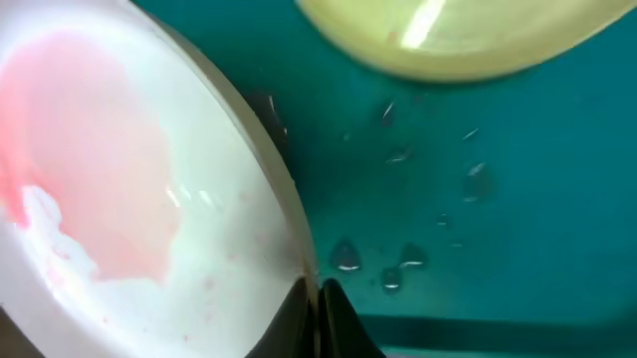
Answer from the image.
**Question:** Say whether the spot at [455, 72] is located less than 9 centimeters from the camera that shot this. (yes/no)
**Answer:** No.

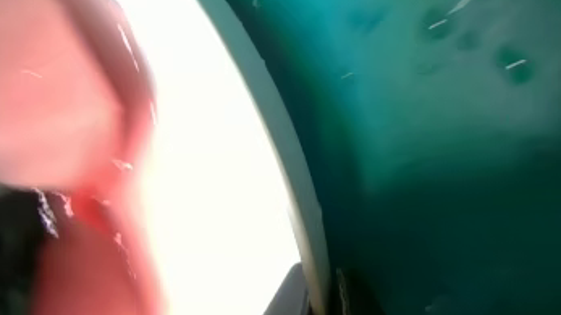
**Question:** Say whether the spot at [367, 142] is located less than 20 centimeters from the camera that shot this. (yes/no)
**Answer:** Yes.

